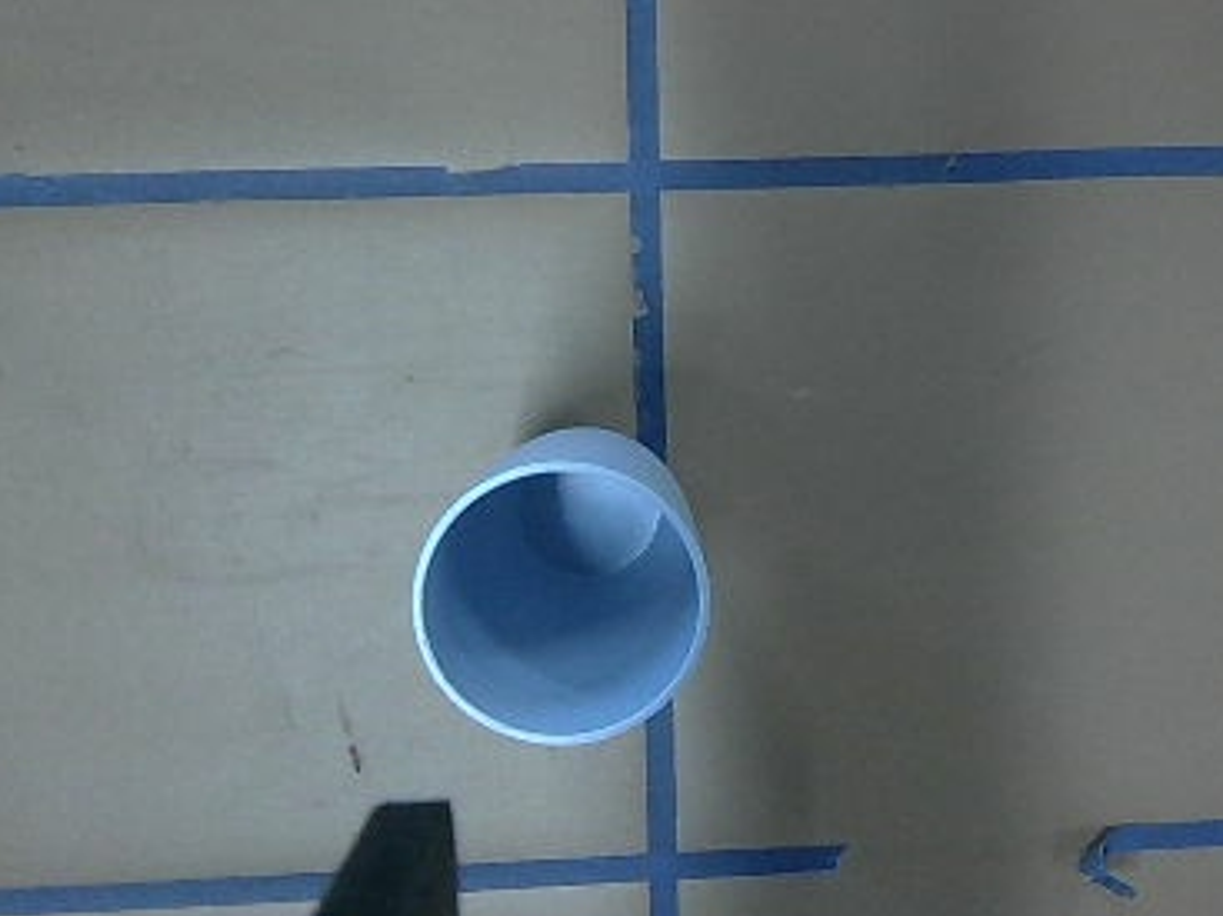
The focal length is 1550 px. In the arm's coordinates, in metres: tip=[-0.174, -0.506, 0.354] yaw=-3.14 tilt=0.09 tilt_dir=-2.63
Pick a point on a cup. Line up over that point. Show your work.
Cup: at (561, 604)
Spot straight below the gripper: (754, 387)
Error right in the image ≈ -0.064 m
Error up in the image ≈ -0.066 m
Image right, in the arm's axes = (cos(yaw), sin(yaw)) = (cos(-3.14), sin(-3.14)) = (-1.000, -0.002)
Image up, in the arm's axes = (-sin(yaw), cos(yaw)) = (0.002, -1.000)
Move = error right × image right + error up × image up = -0.064 × (-1.000, -0.002) + (-0.066) × (0.002, -1.000) = (0.064, 0.066) m
New position = tip + move = (-0.174, -0.506) + (0.064, 0.066) = (-0.110, -0.440) m
Distance to move = √(0.064² + 0.066²) = 0.092 m
Already lined up (within 0.02 m)? 0.092 ≥ 0.02, so no
